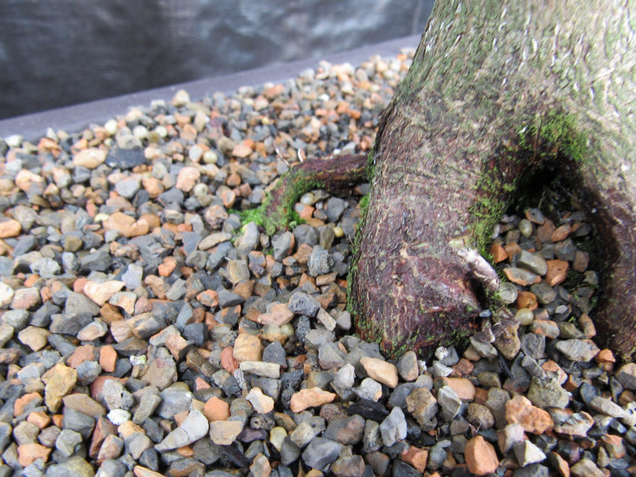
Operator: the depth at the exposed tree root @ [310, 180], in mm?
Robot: I'd estimate 179 mm.
